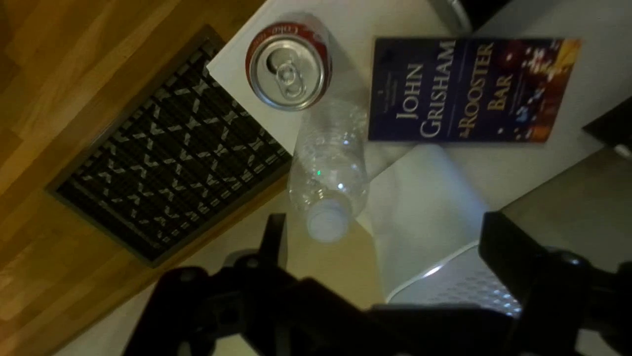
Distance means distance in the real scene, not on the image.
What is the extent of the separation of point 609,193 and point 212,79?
0.98 meters

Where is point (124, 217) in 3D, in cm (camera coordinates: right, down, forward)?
(-72.0, 13.9, 134.1)

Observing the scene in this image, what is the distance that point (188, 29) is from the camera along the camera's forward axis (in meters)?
0.97

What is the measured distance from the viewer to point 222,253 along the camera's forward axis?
121.6cm

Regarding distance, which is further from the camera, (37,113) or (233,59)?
(37,113)

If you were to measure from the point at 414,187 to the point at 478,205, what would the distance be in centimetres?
6.7

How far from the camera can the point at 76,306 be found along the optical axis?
155.3 cm

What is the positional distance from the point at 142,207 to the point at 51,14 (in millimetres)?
649

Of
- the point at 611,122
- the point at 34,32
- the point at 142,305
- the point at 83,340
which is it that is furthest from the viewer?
the point at 83,340

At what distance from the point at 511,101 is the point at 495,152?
0.07 meters

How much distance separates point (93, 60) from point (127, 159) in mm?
333

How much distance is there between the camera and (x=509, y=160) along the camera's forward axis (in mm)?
429

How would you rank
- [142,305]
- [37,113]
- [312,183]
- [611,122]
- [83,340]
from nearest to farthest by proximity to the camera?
[312,183]
[611,122]
[37,113]
[142,305]
[83,340]

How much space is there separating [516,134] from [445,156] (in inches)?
3.24

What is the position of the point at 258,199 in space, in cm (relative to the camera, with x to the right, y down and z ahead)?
(-21.4, 6.7, 128.6)

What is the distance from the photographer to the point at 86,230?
133.8 centimetres

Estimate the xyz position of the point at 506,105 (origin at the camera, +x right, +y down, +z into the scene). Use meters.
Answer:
(0.190, -0.076, 0.367)

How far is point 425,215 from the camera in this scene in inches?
12.41

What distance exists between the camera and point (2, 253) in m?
1.41

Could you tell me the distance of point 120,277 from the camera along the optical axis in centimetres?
145.5

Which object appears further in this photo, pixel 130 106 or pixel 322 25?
pixel 130 106

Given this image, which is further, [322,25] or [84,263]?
[84,263]

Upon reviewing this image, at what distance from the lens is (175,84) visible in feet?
3.56
